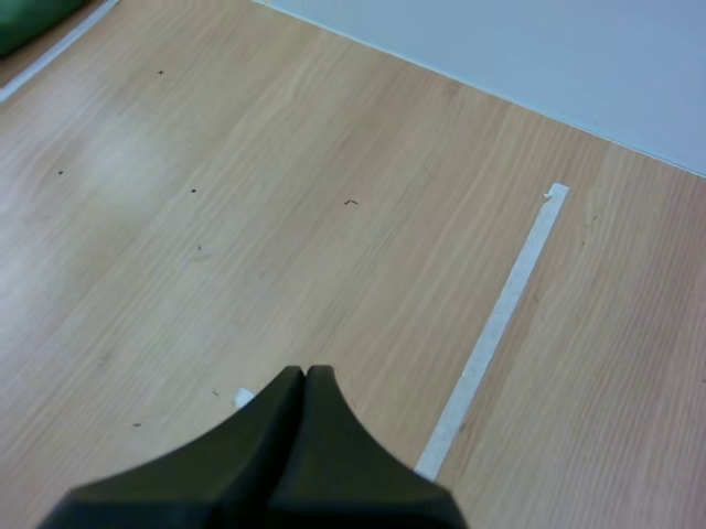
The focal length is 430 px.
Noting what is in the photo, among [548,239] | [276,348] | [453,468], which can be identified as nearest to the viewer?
[453,468]

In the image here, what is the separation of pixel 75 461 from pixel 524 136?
36.7cm

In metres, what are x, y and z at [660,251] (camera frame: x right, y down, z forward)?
(0.204, -0.011, 0.285)

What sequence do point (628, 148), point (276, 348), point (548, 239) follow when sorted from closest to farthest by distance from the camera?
point (276, 348), point (548, 239), point (628, 148)

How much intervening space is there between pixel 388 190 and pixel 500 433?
174mm

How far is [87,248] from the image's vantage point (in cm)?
29.4

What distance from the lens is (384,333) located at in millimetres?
268

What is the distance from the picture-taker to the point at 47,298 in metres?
0.28

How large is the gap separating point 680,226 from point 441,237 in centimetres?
16.5

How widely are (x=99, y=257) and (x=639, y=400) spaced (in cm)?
35.7

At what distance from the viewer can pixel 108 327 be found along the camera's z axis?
27.3 centimetres

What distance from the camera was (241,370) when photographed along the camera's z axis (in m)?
0.26

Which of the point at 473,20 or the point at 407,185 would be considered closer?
the point at 407,185

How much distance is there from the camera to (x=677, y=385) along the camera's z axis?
0.834ft

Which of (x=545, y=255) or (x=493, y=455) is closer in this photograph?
(x=493, y=455)

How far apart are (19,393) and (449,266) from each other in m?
0.28

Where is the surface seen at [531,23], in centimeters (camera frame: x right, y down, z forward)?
(14.9, -21.0, 36.3)

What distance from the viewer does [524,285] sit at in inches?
10.96

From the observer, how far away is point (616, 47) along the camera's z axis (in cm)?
35.0

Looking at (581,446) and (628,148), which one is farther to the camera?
(628,148)

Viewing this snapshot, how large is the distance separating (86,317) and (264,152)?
0.17 metres

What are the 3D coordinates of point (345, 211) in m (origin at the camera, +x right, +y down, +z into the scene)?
(-0.008, -0.040, 0.301)

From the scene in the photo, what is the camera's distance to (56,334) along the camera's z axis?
0.27 metres
